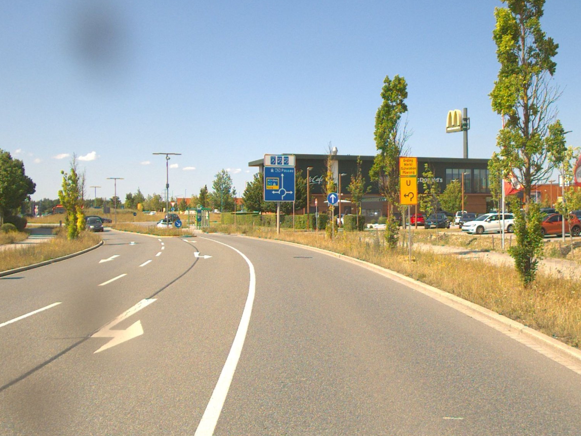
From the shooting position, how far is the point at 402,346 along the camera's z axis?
7.34 meters

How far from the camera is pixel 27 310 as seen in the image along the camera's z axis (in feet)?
35.9

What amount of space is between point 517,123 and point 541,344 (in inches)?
218

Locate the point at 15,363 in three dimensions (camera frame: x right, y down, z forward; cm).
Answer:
(-287, 145, 665)

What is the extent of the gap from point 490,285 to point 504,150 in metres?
2.53

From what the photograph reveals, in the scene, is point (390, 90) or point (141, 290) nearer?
point (141, 290)

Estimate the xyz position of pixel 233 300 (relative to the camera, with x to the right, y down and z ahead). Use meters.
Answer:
(-1.04, 1.45, 11.47)

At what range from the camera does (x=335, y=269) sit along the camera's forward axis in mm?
18598

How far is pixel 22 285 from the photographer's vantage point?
15.8m

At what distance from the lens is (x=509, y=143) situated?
37.9 feet

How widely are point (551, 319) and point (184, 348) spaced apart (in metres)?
4.94

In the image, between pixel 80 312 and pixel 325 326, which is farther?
pixel 80 312

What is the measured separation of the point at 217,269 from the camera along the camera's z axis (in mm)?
18488

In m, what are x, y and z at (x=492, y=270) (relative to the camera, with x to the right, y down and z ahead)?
(5.15, 1.28, 15.57)

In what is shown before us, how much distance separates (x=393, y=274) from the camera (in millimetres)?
16490

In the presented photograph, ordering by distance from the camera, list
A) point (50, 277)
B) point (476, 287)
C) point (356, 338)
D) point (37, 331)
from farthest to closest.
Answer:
point (50, 277)
point (476, 287)
point (37, 331)
point (356, 338)

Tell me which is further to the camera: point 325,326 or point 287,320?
point 287,320

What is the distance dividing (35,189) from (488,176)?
55.0m

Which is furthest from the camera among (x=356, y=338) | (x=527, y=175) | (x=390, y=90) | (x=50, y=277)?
(x=390, y=90)

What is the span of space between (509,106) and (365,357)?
675 cm

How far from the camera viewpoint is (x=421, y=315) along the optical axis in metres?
9.80

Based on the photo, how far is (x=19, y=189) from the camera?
215 ft

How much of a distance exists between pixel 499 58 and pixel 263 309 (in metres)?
6.56
